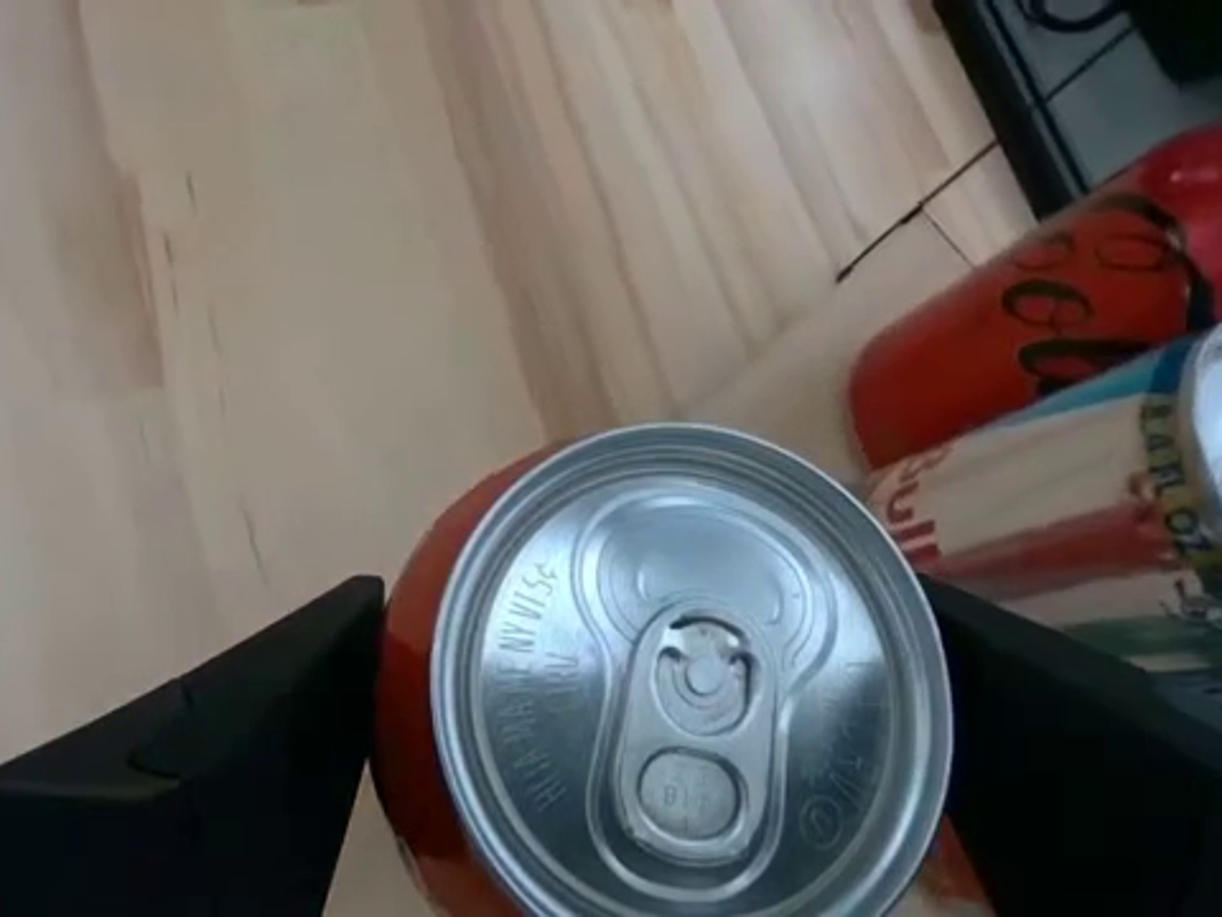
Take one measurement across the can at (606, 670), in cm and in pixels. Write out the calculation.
Physical size ≈ 5.8 cm
Edges: (382, 672), (942, 668)
Size in the image = √((942 − 382)² + (672 − 668)²) = 560 px
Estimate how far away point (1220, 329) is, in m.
0.117
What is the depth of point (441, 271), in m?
0.285
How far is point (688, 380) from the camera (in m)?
0.302
